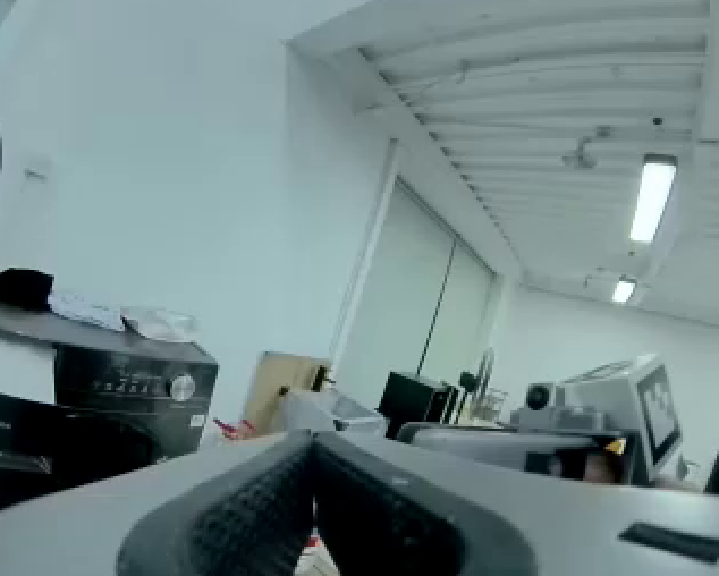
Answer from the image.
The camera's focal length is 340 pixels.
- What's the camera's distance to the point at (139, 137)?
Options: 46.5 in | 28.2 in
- 46.5 in
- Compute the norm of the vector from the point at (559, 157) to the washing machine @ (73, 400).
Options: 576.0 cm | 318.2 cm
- 318.2 cm
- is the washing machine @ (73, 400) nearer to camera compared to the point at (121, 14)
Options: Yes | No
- Yes
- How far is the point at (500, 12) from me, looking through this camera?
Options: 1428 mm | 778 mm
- 1428 mm
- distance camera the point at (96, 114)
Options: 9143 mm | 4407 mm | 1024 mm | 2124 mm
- 1024 mm
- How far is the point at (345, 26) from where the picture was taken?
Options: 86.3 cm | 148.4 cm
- 148.4 cm
